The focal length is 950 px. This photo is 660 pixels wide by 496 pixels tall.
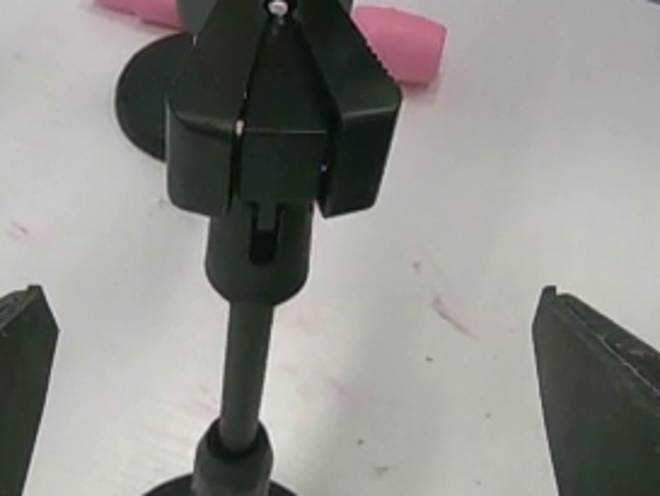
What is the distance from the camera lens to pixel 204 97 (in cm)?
15.7

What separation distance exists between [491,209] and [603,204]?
0.236 ft

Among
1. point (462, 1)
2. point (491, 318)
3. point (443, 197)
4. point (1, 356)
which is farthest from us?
point (462, 1)

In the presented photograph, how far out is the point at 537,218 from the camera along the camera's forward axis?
1.841 ft

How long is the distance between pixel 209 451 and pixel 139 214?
0.26 meters

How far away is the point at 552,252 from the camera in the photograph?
0.55m

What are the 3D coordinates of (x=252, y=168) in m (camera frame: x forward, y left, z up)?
(0.161, 0.013, 0.014)

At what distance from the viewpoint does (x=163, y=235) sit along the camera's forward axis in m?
0.52

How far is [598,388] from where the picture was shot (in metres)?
0.12

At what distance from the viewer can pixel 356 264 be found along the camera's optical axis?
0.52 meters

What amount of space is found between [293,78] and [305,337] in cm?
33.6

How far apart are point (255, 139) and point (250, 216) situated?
0.04 m

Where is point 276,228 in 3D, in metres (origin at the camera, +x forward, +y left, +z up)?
(0.197, 0.011, 0.004)

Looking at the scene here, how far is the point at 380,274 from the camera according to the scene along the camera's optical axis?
522 millimetres

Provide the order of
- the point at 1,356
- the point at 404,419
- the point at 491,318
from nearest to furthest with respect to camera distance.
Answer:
the point at 1,356
the point at 404,419
the point at 491,318

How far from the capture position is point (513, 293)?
52.5 centimetres

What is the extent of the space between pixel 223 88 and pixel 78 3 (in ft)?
1.68

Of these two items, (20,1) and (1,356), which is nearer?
(1,356)

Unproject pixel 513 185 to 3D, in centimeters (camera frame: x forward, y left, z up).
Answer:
(57.6, -11.2, 3.9)

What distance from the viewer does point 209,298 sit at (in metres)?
0.50

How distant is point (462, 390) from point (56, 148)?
26.9 centimetres

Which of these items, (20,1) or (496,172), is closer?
(496,172)
